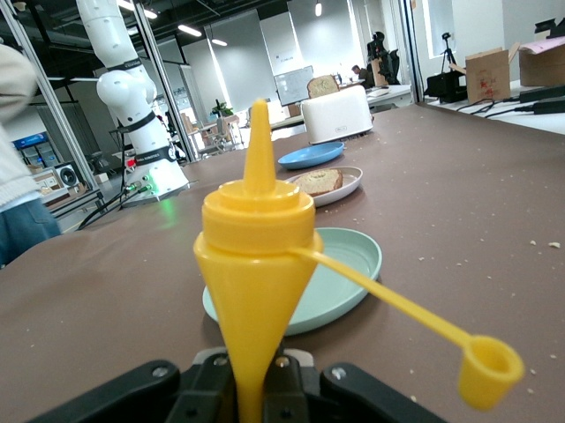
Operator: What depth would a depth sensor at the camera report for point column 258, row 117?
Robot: 0.102 m.
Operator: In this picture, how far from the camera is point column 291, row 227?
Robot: 0.102 m.
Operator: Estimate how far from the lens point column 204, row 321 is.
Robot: 0.374 m.
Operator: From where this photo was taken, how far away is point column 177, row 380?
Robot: 0.111 m.
